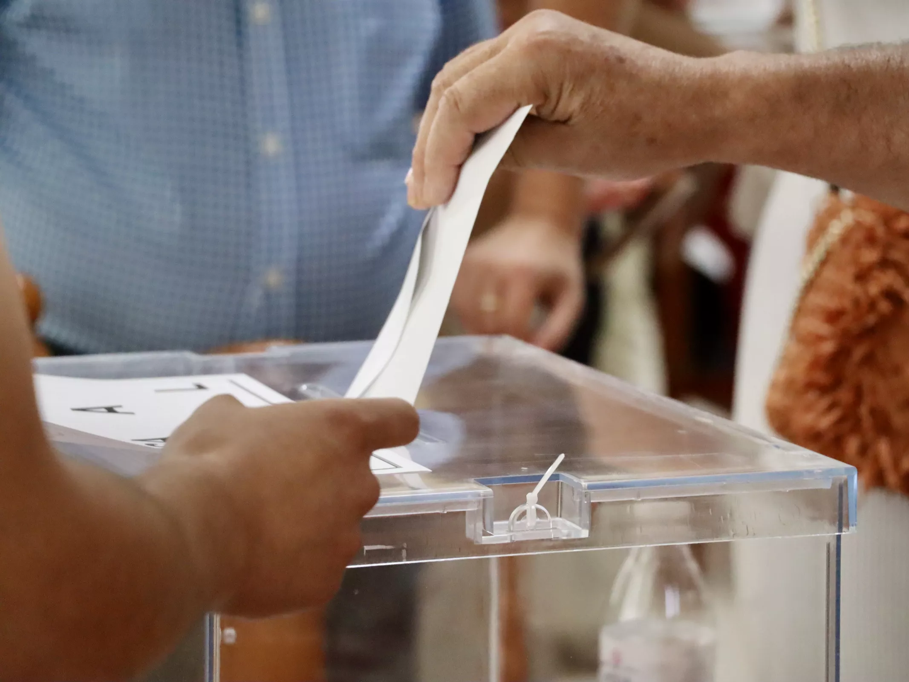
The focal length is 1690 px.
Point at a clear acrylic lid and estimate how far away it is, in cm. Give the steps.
Pixel: (520, 441)
Opposite edges: (36, 367), (852, 503)
Size in the image = sqrt((852 - 36)^2 + (503 - 367)^2) = 827 px
Physical size: about 44.9 cm
Depth = focal length * physical size / size in the image = 1690 * 44.9 / 827 = 91.8 cm
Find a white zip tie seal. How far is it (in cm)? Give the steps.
Pixel: (533, 503)
Opposite edges: (512, 532), (563, 452)
Size in the image = sqrt((563 - 512)^2 + (532 - 452)^2) = 95 px
Physical size: about 4.9 cm
Depth = focal length * physical size / size in the image = 1690 * 4.9 / 95 = 87.2 cm
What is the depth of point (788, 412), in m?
1.156
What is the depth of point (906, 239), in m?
1.120
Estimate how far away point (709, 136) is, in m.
0.980
